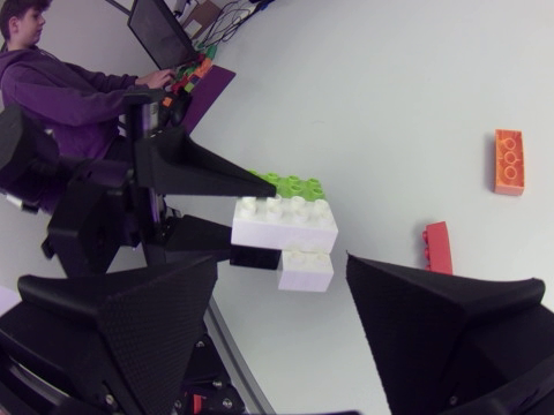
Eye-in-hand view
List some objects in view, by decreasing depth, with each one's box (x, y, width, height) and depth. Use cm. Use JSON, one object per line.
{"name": "cardboard box", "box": [182, 1, 38, 38], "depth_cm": 166.5}
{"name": "purple panel", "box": [181, 66, 54, 67], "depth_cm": 72.4}
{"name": "orange toy brick", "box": [422, 221, 30, 53], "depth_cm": 19.4}

